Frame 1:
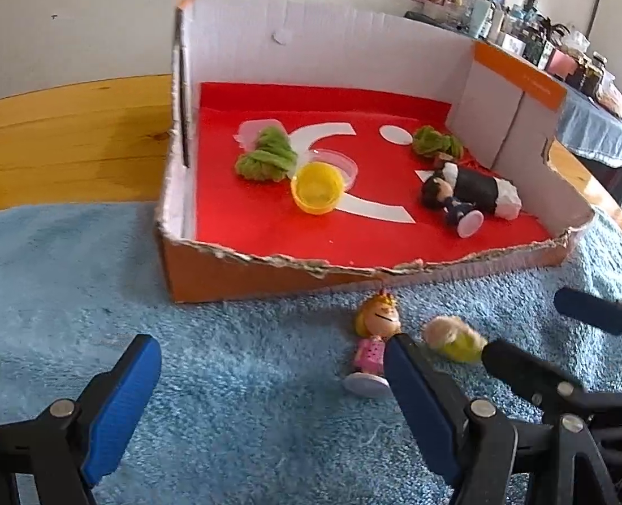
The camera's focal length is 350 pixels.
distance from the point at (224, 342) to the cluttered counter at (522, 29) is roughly 155.2 cm
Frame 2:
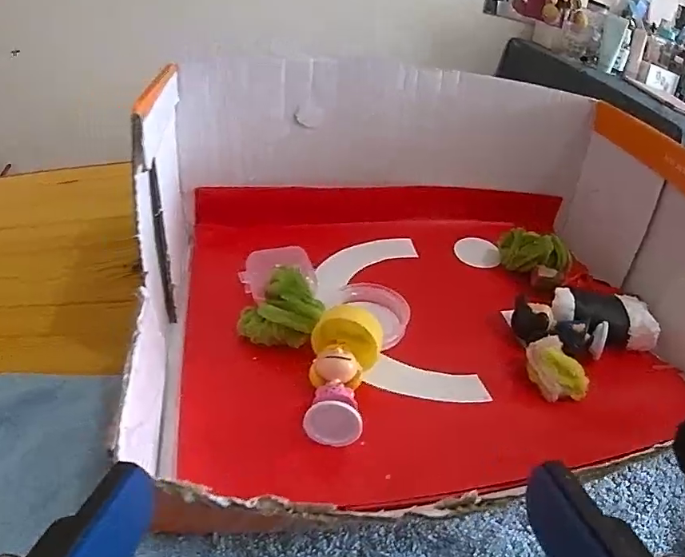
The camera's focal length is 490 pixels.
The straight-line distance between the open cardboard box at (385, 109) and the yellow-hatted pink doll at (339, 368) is 17.0 cm.
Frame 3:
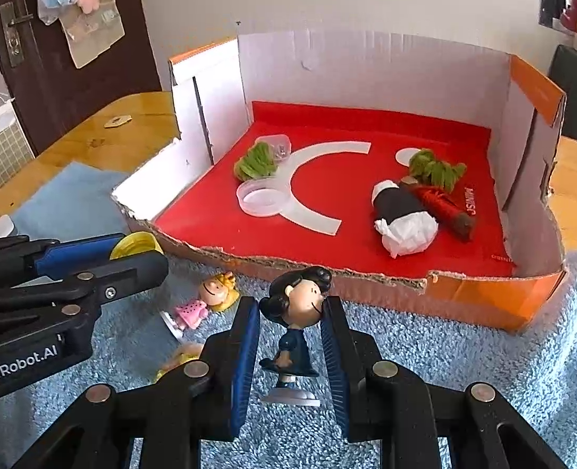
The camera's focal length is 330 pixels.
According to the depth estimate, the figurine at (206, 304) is 18.2 cm from the camera.
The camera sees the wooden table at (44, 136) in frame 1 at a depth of 24.2 cm.
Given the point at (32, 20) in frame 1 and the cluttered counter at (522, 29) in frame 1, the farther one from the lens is the cluttered counter at (522, 29) in frame 1.
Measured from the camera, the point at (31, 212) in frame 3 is 29.4 cm away.
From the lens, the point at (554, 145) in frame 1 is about 45.3 cm away.
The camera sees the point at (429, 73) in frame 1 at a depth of 30.1 cm.
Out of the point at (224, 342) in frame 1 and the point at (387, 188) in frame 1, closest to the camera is the point at (224, 342) in frame 1.
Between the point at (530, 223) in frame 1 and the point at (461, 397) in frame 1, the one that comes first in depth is the point at (461, 397) in frame 1.
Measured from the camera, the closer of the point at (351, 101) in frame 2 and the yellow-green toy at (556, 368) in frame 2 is the yellow-green toy at (556, 368) in frame 2.
